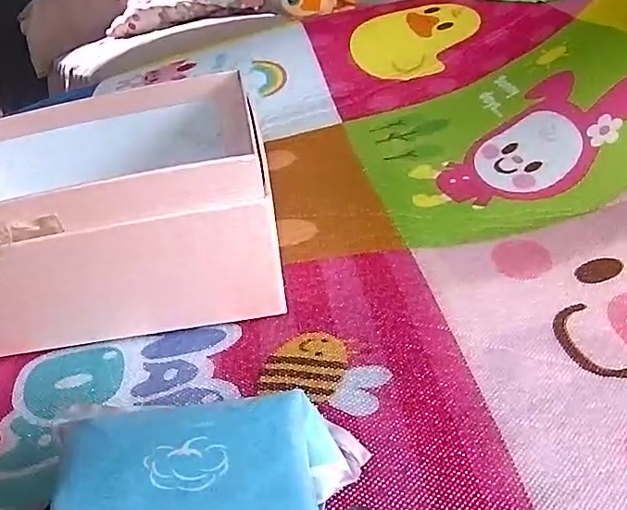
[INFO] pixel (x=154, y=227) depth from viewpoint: 25 cm
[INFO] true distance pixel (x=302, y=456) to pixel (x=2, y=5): 256 cm
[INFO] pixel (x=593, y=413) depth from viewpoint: 20 cm
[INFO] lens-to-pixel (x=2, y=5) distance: 223 cm
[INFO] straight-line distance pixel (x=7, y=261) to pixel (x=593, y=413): 22 cm
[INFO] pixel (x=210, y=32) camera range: 169 cm
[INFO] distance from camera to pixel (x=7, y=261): 25 cm
